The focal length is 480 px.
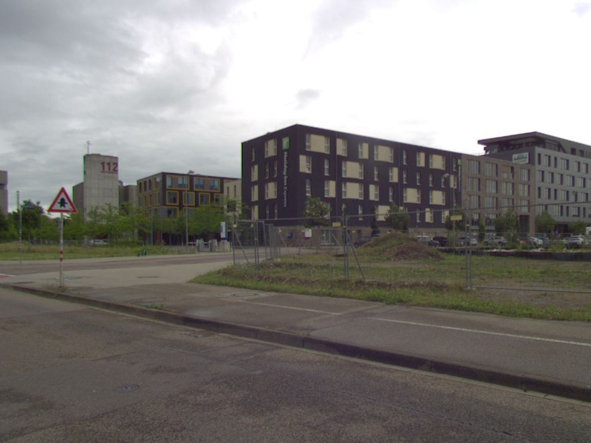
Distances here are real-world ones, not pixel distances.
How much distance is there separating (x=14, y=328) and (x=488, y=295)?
10386mm

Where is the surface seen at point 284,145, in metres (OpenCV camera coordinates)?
(-1.43, -10.21, 67.84)

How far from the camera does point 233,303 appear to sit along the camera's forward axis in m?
11.3

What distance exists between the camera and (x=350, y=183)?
70732mm

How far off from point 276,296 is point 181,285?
582 centimetres

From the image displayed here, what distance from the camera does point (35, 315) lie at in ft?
36.5

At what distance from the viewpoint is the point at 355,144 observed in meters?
71.8

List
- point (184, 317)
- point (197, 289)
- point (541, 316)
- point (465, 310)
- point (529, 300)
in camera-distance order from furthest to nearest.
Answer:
point (197, 289)
point (529, 300)
point (184, 317)
point (465, 310)
point (541, 316)

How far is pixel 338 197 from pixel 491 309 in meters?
60.8

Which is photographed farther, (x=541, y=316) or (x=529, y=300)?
(x=529, y=300)

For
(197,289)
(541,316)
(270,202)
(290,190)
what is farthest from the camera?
(270,202)

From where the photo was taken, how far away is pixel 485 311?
28.7ft

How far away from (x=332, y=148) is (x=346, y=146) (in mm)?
2991

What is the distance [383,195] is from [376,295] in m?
64.9

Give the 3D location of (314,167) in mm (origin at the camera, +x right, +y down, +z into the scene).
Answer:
(2736, -7193, 67209)

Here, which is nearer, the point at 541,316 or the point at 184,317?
the point at 541,316

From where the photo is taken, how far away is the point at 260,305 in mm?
10769

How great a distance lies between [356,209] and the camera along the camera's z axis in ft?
234

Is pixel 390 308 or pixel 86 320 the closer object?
pixel 390 308

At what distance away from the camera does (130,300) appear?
12586 millimetres

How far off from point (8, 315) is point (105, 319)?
2.63m

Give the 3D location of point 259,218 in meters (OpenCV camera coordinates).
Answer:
(-5.30, -0.36, 73.32)

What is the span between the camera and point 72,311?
11.9m
